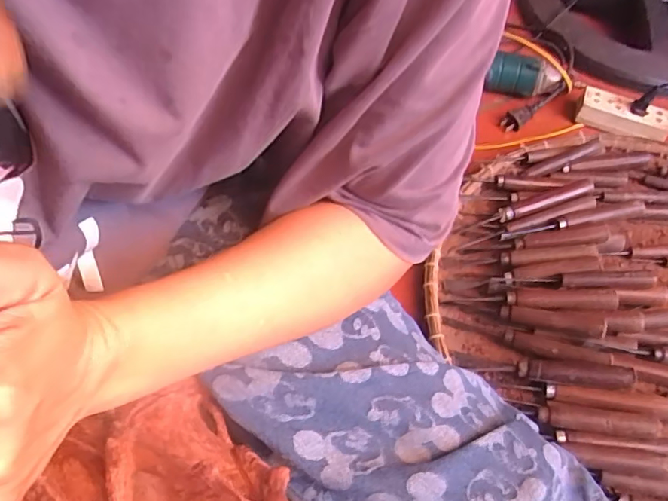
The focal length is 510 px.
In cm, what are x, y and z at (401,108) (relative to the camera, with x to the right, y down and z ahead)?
(3.4, -6.6, 25.4)

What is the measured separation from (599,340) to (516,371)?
0.096 metres

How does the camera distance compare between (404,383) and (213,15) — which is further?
(404,383)

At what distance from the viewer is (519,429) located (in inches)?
12.34

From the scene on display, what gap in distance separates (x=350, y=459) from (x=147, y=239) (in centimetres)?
18.7

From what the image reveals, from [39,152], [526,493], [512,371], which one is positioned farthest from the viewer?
[512,371]

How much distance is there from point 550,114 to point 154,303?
680 mm

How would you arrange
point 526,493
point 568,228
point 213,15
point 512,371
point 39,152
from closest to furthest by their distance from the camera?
1. point 213,15
2. point 39,152
3. point 526,493
4. point 512,371
5. point 568,228

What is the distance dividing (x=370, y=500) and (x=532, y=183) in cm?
45.9

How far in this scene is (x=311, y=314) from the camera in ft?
0.952

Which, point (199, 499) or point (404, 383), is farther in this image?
point (404, 383)

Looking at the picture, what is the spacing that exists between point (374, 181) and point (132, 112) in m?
0.127

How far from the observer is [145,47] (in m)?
0.204

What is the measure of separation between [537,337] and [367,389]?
0.258m

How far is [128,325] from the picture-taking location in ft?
0.745

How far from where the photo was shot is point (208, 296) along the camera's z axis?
252 mm

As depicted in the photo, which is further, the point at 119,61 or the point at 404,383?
the point at 404,383

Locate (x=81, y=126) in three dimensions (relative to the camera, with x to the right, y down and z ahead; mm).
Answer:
(-98, -47, 223)

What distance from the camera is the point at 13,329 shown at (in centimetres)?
16.4

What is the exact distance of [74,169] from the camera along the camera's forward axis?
228 mm

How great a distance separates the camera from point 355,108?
25.1 cm

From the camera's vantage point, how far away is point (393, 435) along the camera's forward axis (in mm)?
313

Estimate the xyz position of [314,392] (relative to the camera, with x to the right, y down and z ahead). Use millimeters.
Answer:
(-11, 87, 308)
